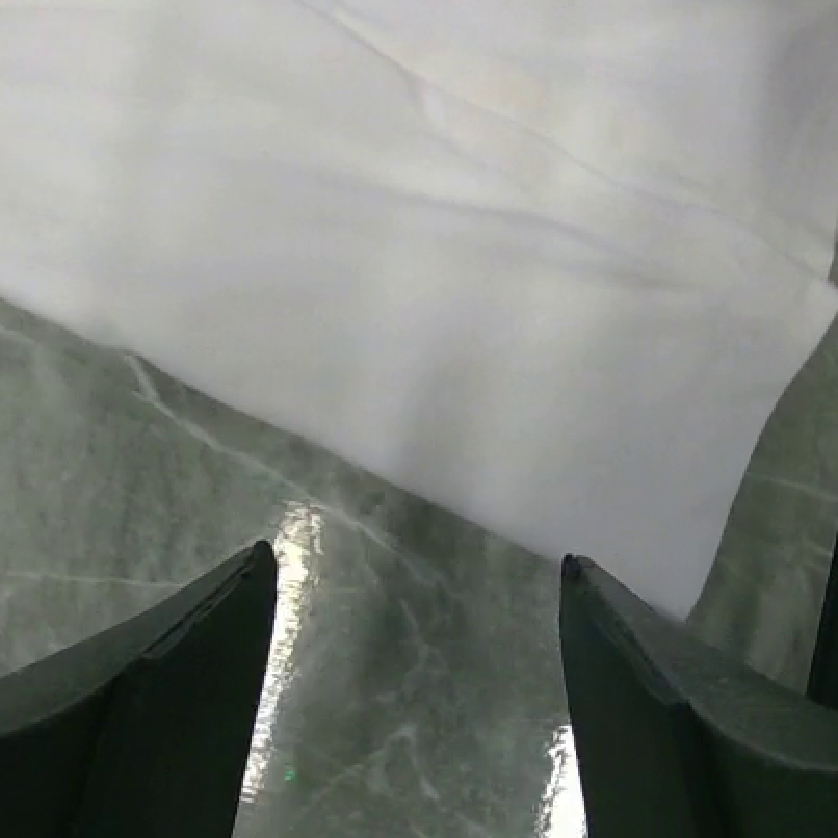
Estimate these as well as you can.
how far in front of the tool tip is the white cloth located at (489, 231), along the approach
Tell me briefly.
The white cloth: 143 millimeters.
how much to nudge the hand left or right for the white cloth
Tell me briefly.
17 millimeters right, approximately.
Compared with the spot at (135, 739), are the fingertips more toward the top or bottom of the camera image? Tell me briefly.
The fingertips are closer to the top edge than the spot at (135, 739).
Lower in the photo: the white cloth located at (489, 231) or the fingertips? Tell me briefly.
The fingertips are lower in the photo.
